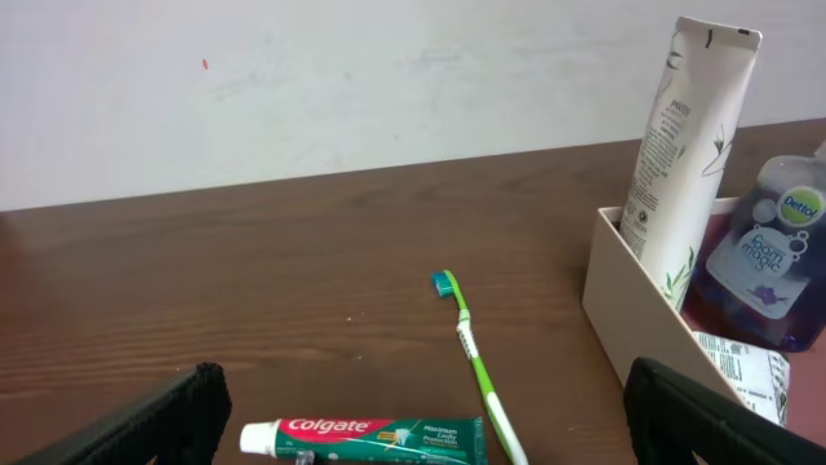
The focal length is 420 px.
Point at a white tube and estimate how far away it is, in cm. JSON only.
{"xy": [713, 53], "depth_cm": 20.6}
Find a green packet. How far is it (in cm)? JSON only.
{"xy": [434, 441], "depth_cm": 24.2}
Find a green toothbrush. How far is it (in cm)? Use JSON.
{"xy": [445, 283], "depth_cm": 37.5}
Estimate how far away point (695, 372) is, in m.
0.195
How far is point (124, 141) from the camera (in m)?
0.567
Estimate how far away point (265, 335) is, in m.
0.351
